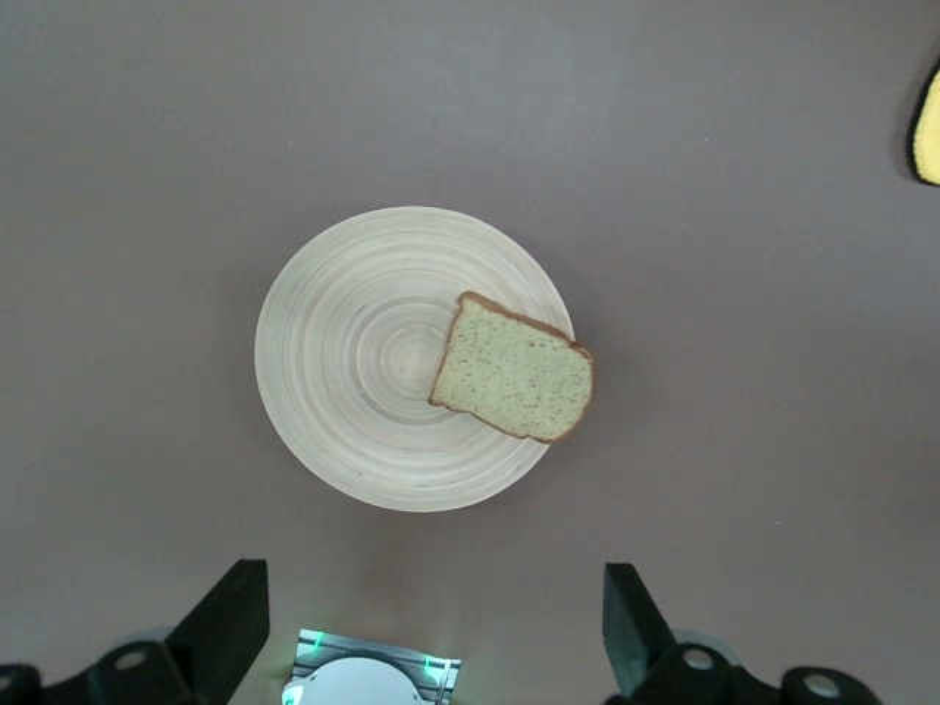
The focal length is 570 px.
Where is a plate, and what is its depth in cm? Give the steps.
Pixel: (360, 307)
Edges: (374, 505), (443, 210)
Size in the image = √((443 − 374)² + (505 − 210)²) = 303 px
Actual size ≈ 30.1 cm
Distance = focal length × actual size / size in the image = 570 × 30.1 / 303 = 56.6 cm
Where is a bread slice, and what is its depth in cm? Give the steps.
Pixel: (514, 370)
Edges: (446, 345), (588, 401)
Size in the image = √((588 − 446)² + (401 − 345)²) = 153 px
Actual size ≈ 14.0 cm
Distance = focal length × actual size / size in the image = 570 × 14.0 / 153 = 52.2 cm
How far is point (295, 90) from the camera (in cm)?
49.6
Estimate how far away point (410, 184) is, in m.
0.521
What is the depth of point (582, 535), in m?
0.628
